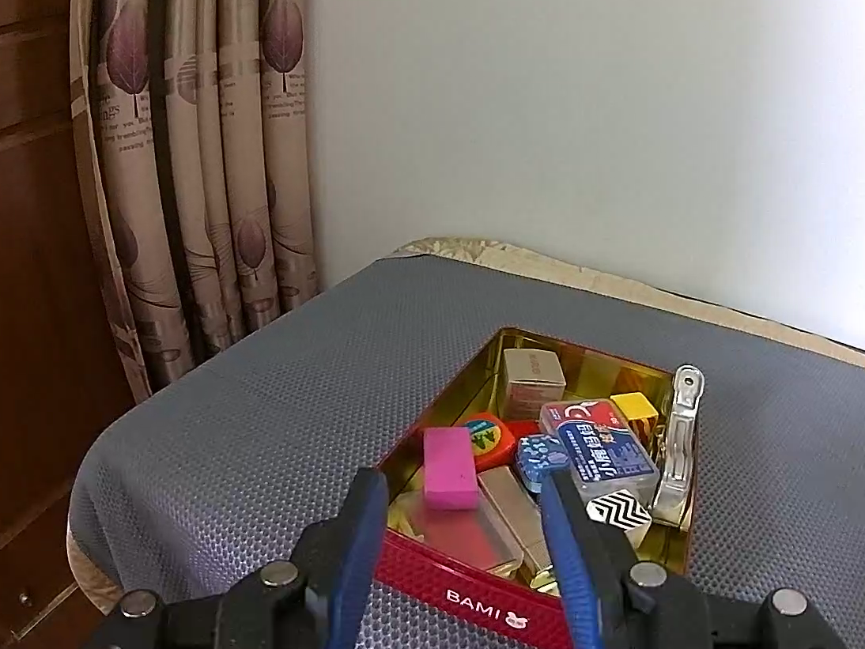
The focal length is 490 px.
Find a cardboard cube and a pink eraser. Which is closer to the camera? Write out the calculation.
Cardboard cube: pixel (532, 376), depth ≈ 36.7 cm
Pink eraser: pixel (449, 467), depth ≈ 28.4 cm
Compare the depths: 28.4 < 36.7
Answer: pink eraser
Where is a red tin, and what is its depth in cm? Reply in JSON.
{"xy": [471, 588], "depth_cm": 22.0}
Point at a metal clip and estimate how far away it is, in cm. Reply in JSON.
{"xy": [678, 454], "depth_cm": 30.2}
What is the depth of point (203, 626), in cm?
6.6
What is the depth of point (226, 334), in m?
0.794
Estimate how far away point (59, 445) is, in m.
0.639
